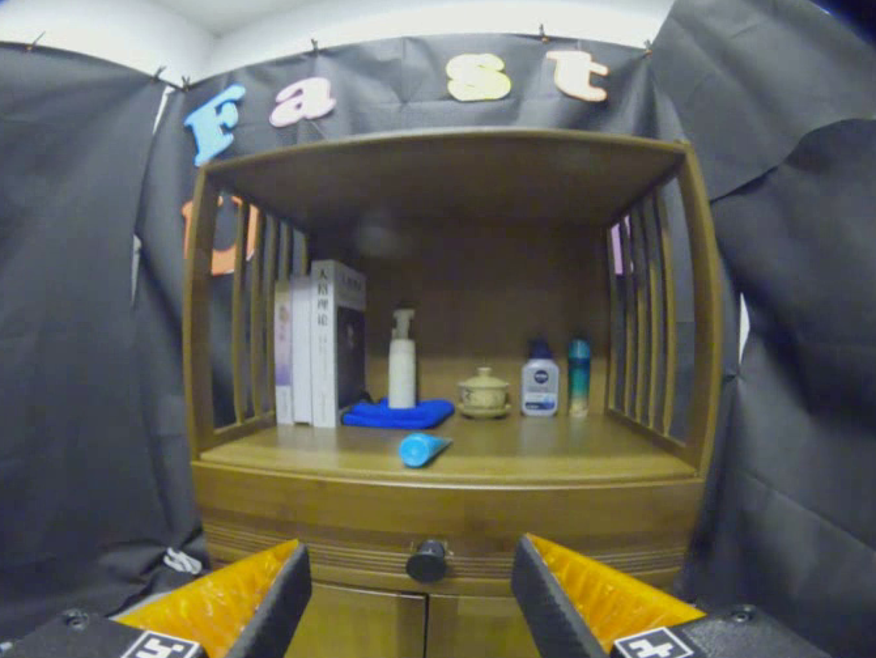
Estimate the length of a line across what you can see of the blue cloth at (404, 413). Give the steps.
Physical size: about 15.4 cm
Edges: (347, 412), (450, 415)
Size in the image = sqrt((450 - 347)^2 + (415 - 412)^2) = 103 px
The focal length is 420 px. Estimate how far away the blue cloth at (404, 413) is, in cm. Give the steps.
Depth = focal length * physical size / size in the image = 420 * 15.4 / 103 = 62.8 cm
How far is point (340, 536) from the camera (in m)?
0.39
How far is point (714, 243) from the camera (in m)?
0.31
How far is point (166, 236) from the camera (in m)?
1.06
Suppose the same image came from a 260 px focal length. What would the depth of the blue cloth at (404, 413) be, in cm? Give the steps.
Depth = focal length * physical size / size in the image = 260 * 15.4 / 103 = 38.9 cm
